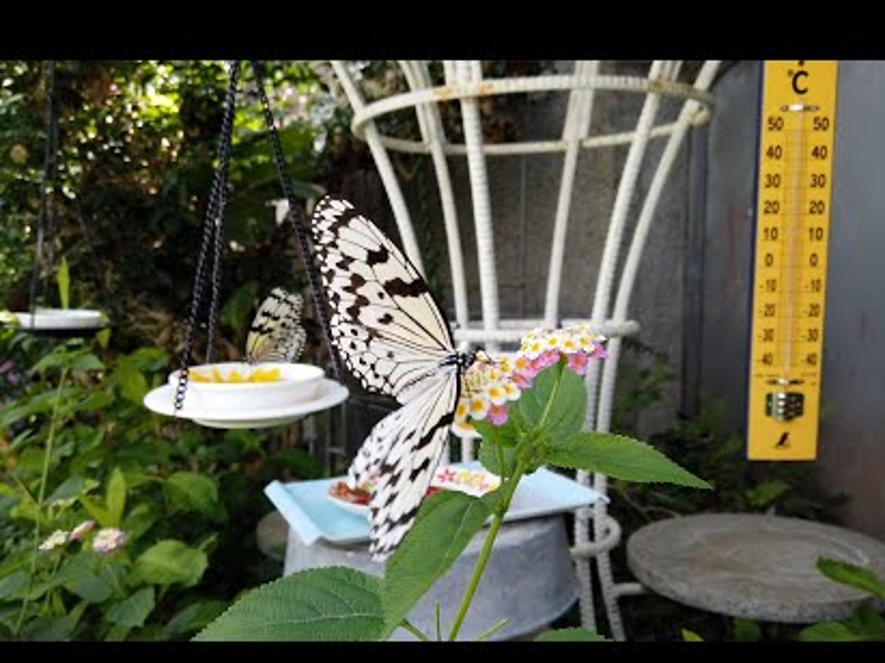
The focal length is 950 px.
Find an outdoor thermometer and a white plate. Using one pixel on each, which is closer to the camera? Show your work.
Outdoor thermometer: at (791, 255), depth ≈ 101.2 cm
White plate: at (250, 414), depth ≈ 73.8 cm
Compare the depths: 73.8 < 101.2
Closer to the camera: white plate
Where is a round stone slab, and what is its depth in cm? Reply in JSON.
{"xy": [759, 565], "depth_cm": 105.7}
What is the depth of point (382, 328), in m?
0.528
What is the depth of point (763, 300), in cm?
101.4
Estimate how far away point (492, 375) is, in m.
0.510
